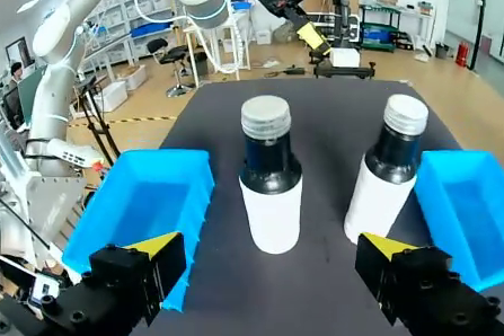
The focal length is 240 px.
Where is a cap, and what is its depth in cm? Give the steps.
Location: (265, 114)
Edge pixels: (241, 118), (290, 118)
Apparent size = 290 − 241 = 49 px
Real size ≈ 3.8 cm
Depth = focal length × real size / apparent size = 240 × 3.8 / 49 = 18.6 cm
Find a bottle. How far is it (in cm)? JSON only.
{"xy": [388, 168], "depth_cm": 21.3}
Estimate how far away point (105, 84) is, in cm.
274.4
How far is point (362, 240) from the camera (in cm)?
10.0
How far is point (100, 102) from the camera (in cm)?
215.0
